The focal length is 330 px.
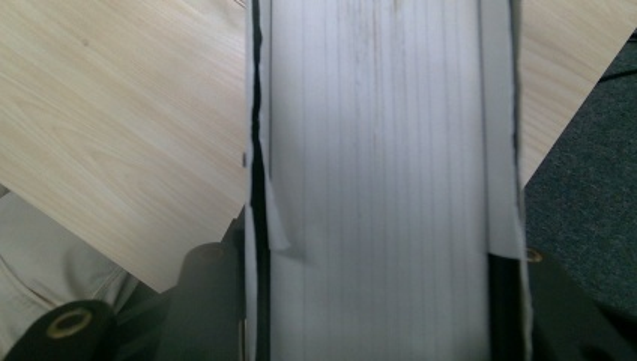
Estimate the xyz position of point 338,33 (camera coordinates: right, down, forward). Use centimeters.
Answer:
(0.4, -3.1, 6.9)

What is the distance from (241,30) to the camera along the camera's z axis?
28.8 cm

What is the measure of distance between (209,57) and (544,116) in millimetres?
299

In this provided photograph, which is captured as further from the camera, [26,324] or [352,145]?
[26,324]

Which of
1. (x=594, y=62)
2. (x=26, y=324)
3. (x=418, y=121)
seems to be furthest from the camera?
(x=26, y=324)

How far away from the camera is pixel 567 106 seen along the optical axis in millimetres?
281

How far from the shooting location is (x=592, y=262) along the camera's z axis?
95.6cm

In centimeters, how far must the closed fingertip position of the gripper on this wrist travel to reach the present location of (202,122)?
22.0

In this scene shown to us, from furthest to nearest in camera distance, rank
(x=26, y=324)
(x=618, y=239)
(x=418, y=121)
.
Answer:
1. (x=618, y=239)
2. (x=26, y=324)
3. (x=418, y=121)

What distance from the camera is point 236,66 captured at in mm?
289

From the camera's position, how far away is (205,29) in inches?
11.37

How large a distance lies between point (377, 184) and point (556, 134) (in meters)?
0.293

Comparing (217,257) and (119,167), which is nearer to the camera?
(217,257)

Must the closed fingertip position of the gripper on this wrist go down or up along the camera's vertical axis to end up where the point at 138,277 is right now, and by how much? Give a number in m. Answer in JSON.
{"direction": "down", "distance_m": 0.083}

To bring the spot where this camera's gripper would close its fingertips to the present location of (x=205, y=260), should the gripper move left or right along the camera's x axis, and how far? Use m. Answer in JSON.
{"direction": "left", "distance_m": 0.034}

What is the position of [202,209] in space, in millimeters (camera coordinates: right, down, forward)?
(-105, 27, 294)

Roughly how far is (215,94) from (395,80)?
0.832ft

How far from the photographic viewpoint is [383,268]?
0.222 ft

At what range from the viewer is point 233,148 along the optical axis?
0.957ft

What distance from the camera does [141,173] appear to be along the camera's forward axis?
0.969 ft

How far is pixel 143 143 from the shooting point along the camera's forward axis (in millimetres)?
294

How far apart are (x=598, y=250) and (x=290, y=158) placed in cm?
123.4

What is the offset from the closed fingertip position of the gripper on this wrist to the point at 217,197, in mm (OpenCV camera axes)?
(-100, 9, 181)

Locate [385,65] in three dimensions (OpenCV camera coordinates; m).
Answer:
(0.014, -0.024, 0.068)

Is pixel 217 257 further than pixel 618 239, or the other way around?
pixel 618 239

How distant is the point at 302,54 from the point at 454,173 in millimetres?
40

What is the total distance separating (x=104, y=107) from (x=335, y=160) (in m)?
0.307
